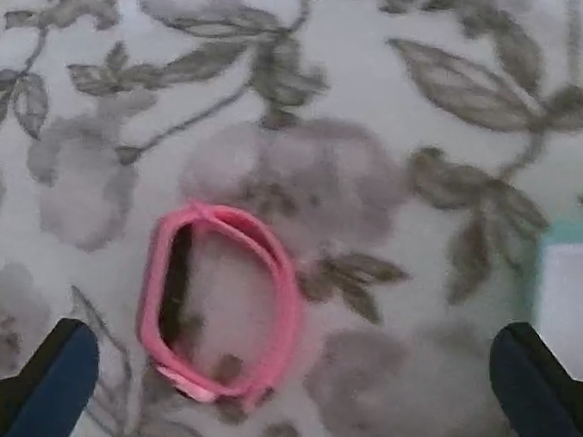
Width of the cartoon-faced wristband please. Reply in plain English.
Around 2.0 inches across.
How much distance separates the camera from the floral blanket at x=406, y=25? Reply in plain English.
Approximately 7.8 inches.
